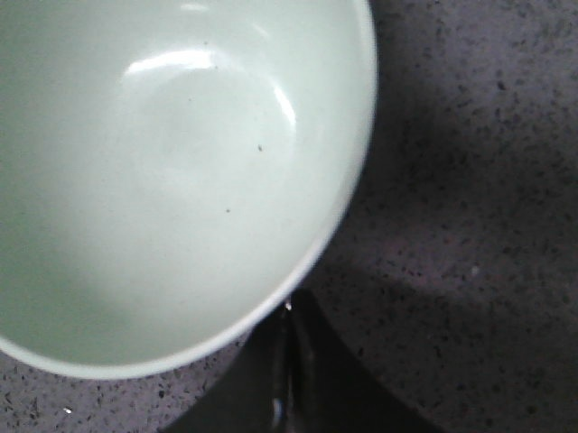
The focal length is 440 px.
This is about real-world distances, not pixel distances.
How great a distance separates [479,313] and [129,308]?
4.09 inches

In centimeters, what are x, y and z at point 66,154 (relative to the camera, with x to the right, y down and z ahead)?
(-7.4, -1.7, 15.1)

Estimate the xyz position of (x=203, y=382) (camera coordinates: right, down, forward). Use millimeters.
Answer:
(-29, 61, 155)

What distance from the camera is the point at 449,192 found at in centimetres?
14.0

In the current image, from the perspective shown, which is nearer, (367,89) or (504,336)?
(367,89)

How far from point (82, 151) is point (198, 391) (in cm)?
9.2

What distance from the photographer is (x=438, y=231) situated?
14.0 cm

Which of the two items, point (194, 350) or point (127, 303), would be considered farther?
point (127, 303)

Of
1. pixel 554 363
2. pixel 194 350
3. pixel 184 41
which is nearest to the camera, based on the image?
pixel 194 350

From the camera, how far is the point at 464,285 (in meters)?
0.14

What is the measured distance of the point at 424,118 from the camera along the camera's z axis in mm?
145

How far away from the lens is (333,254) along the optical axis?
14.8cm

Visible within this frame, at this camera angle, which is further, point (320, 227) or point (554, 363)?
point (554, 363)

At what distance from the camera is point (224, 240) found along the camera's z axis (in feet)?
0.48

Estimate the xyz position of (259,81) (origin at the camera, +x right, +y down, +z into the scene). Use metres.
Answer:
(-0.009, -0.041, 0.147)

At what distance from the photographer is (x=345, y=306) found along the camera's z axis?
14.5cm

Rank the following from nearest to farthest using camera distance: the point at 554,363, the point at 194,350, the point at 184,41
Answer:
1. the point at 194,350
2. the point at 554,363
3. the point at 184,41

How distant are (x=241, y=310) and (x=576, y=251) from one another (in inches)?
3.86

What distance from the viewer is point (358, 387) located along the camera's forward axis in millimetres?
71

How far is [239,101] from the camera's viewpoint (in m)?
0.15

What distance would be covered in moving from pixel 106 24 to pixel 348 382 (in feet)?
0.43

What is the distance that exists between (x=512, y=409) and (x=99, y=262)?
0.13m

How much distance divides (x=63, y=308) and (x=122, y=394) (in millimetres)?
53
